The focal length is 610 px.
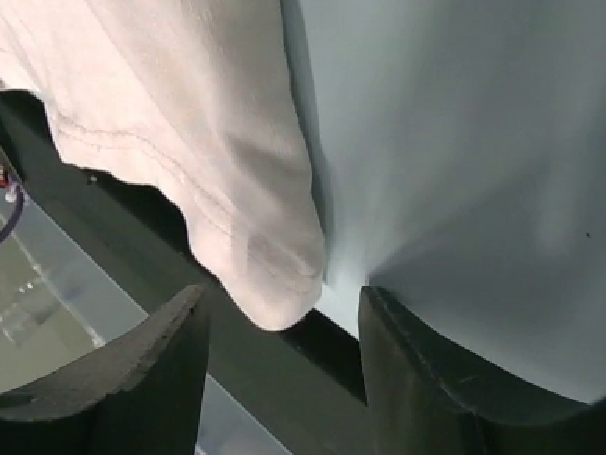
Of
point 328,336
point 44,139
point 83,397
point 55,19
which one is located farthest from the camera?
point 44,139

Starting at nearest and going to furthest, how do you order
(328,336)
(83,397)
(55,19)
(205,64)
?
(83,397), (205,64), (55,19), (328,336)

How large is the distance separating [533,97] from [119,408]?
70 millimetres

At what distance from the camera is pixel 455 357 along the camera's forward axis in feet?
0.330

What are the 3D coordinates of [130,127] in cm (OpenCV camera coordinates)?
(-4.9, -2.8, 16.5)

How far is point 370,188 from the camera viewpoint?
0.427 ft

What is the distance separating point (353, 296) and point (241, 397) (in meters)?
0.186

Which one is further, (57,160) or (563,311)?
(57,160)

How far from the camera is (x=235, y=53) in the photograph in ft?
0.347

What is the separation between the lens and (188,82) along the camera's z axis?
11.6 cm

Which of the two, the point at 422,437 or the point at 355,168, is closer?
the point at 422,437

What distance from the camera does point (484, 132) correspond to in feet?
0.316

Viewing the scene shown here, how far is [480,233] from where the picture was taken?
11.2 cm

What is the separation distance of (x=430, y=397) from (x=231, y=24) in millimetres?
68

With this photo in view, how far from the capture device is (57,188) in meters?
0.357

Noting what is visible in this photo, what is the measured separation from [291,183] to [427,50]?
0.045 meters

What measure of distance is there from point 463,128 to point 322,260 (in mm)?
60

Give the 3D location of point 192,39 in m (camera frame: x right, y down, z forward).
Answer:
(-0.020, -0.033, 0.105)

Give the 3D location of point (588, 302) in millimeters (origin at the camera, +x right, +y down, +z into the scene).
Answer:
(47, 13, 103)

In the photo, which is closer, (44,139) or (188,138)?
(188,138)

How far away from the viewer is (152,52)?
117mm

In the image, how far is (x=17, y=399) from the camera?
7.7 centimetres

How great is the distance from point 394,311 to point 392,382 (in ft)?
0.060
